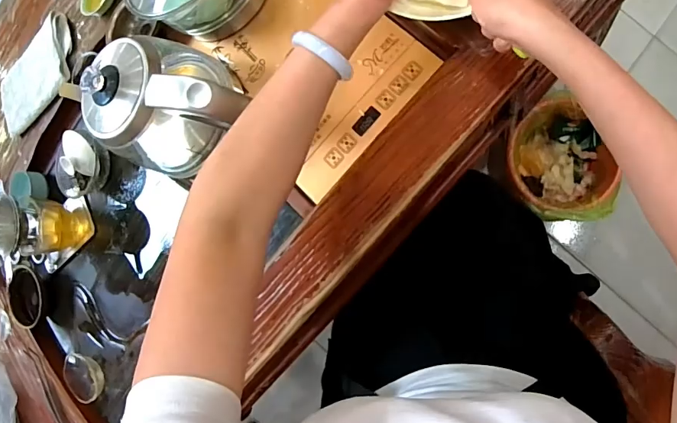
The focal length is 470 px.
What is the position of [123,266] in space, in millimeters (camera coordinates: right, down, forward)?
(-285, 77, 569)

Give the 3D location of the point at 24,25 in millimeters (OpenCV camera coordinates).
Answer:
(-562, -288, 631)

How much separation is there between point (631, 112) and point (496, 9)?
120 millimetres

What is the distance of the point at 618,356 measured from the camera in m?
0.38

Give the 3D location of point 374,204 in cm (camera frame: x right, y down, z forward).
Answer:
(3.3, -0.7, 42.9)

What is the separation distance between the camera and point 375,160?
1.427ft

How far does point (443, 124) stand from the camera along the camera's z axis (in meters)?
0.41

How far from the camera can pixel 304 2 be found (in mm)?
534

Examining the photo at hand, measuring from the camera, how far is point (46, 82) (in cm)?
56.0

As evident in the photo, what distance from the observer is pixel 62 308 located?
23.35 inches

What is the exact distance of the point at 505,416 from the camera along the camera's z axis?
0.841 ft

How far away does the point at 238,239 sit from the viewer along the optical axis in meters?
0.33

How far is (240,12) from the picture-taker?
1.675 feet
